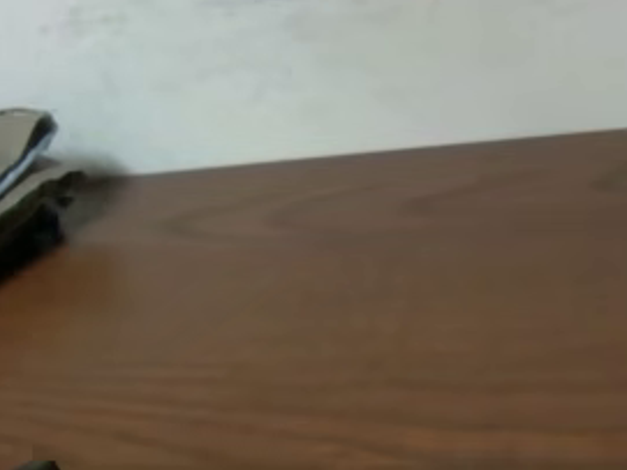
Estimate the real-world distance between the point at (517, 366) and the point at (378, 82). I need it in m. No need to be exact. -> 0.31
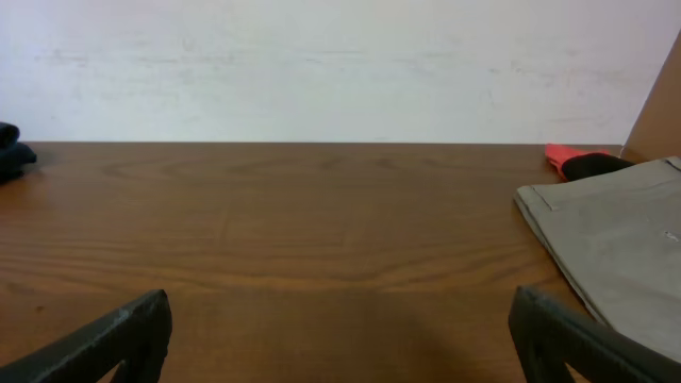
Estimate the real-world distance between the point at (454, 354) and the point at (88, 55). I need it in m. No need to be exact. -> 0.64
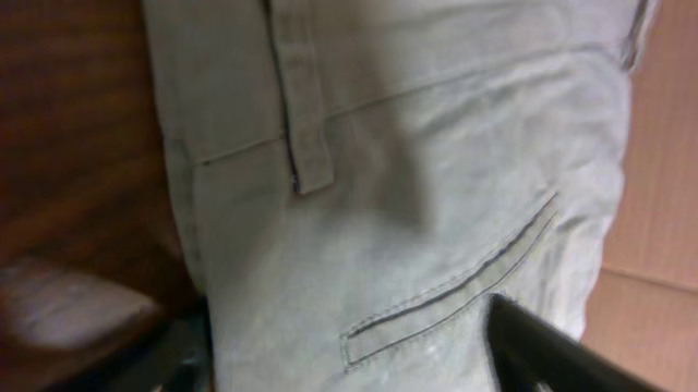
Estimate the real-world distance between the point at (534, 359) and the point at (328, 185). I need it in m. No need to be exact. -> 0.06
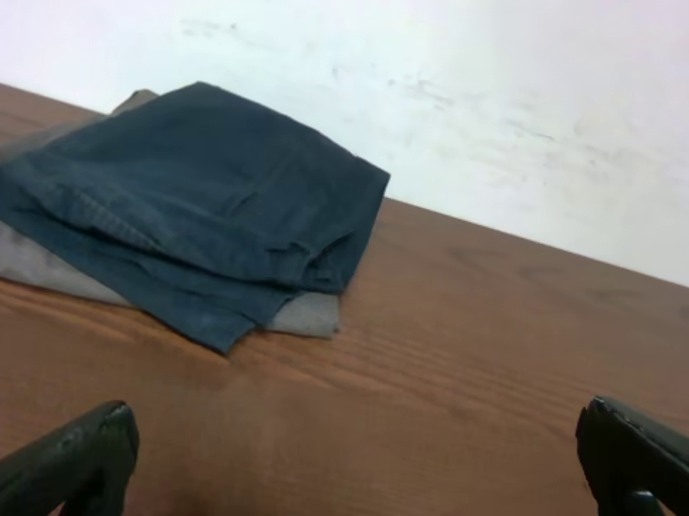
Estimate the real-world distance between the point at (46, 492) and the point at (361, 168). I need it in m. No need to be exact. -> 0.44
